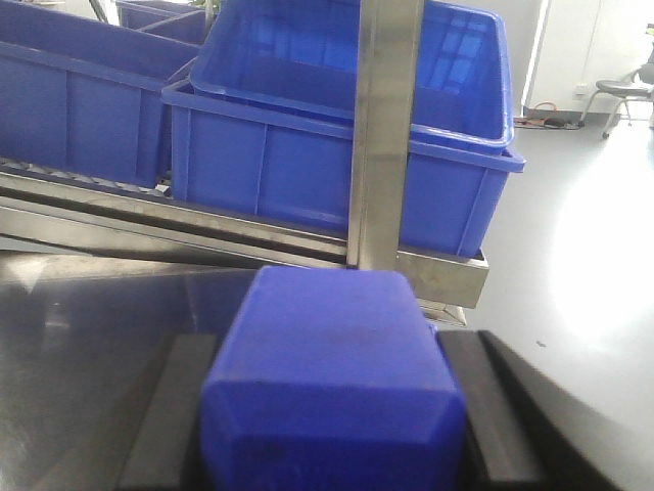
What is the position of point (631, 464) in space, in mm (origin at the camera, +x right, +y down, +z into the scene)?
(39, 31, 66)

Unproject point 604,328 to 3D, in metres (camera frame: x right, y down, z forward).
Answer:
(0.941, 0.340, 1.732)

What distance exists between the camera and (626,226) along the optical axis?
2.471 metres

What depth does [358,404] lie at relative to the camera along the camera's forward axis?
7.6cm

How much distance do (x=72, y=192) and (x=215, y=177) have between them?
18.6 centimetres

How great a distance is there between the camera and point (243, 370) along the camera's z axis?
8.0cm

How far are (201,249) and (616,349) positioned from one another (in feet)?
4.960

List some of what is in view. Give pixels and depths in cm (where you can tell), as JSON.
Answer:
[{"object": "white wall", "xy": [572, 42]}, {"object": "chair", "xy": [615, 94]}, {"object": "pale glossy floor", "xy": [588, 308], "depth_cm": 183.7}]

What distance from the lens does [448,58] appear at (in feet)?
2.811

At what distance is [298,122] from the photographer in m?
0.620

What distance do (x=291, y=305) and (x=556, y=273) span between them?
216.9 centimetres

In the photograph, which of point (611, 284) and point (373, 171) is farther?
point (611, 284)

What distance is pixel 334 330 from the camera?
0.094 m

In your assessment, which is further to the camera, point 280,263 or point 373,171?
point 280,263

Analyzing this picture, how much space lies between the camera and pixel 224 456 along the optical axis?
7.4 cm

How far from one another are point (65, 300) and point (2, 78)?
33.9 centimetres

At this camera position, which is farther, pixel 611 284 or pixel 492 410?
pixel 611 284

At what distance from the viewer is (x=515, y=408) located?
8.6 centimetres
